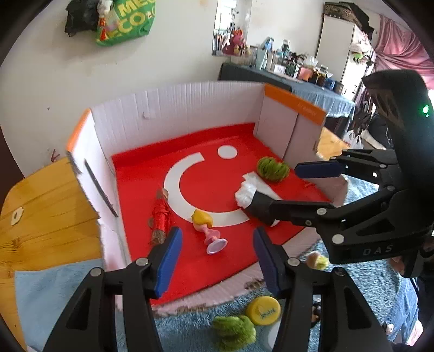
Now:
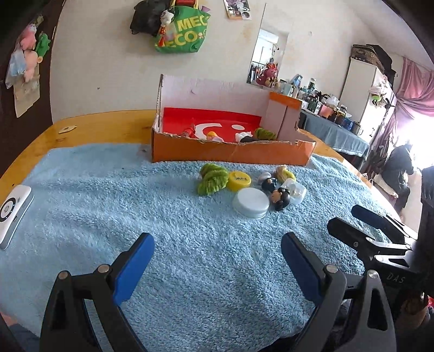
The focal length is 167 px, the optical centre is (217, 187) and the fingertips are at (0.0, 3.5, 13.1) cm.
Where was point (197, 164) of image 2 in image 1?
[201, 314]
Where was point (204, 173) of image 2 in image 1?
[219, 331]
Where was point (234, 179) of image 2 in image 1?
[260, 320]
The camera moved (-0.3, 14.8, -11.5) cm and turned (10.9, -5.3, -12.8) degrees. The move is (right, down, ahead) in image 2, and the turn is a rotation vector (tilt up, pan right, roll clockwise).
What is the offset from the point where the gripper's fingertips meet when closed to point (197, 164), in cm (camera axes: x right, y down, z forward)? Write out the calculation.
Same point in image 1: (201, 314)
Lens distortion: too large to triangulate
Depth by eye ≈ 21.2 cm
Right of the camera = (x - centre x) * depth / focal length = (197 - 217) * 21.2 / 167 = -2.5 cm
Down from the camera = (y - centre y) * depth / focal length = (164 - 187) * 21.2 / 167 = -2.9 cm
Offset = (right, down, depth) - fingertips = (-2.5, -2.9, 21.2) - (0.0, 3.5, 13.1) = (-2.5, -6.4, 8.1) cm
Would closing now pinch that exact spot? no
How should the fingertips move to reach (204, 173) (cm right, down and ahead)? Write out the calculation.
Same point in image 1: (219, 331)
Lens distortion: too large to triangulate
Depth by eye ≈ 18.6 cm
Right of the camera = (x - centre x) * depth / focal length = (204 - 217) * 18.6 / 167 = -1.4 cm
Down from the camera = (y - centre y) * depth / focal length = (173 - 187) * 18.6 / 167 = -1.6 cm
Offset = (right, down, depth) - fingertips = (-1.4, -1.6, 18.6) - (0.0, 3.5, 13.1) = (-1.4, -5.1, 5.5) cm
Would closing now pinch that exact spot? no
